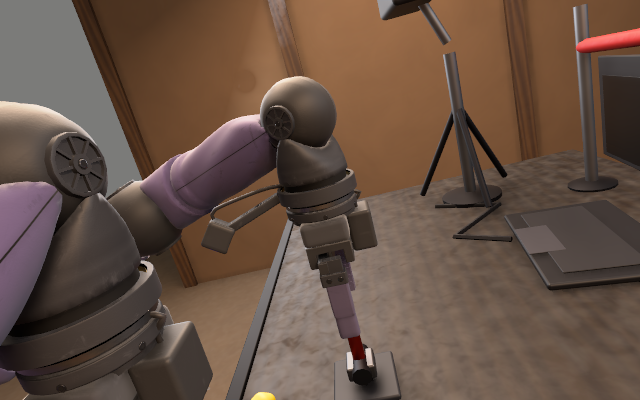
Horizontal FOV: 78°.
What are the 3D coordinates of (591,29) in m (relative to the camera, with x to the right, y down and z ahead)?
(1.685, -1.058, 2.453)

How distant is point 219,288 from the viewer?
9.474 feet

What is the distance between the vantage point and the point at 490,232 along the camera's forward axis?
100.6 cm

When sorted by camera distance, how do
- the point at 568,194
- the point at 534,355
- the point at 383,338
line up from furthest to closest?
the point at 568,194, the point at 383,338, the point at 534,355

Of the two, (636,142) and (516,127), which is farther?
(516,127)

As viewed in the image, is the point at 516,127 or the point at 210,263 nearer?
the point at 516,127

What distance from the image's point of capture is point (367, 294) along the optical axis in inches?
34.42

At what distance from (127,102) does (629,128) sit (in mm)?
2731

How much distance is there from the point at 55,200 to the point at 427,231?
3.428 feet

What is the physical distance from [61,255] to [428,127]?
269.1cm

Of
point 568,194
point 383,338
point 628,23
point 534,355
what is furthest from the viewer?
point 628,23

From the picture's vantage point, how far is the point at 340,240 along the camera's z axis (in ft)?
1.07

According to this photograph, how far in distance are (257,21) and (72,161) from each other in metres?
2.63

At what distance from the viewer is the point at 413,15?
246.8 centimetres

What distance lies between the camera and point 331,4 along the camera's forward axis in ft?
8.10

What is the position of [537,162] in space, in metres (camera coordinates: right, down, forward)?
(0.788, -0.136, 1.432)

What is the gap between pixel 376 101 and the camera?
8.616 ft

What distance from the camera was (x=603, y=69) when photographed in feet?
2.86

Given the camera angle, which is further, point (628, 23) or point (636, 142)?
point (628, 23)

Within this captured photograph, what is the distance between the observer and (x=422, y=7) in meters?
1.11

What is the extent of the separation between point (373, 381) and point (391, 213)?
0.77 m

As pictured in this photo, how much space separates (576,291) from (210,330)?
2.08 metres

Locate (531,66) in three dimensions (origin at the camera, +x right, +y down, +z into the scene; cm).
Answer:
(135.3, -85.4, 252.8)
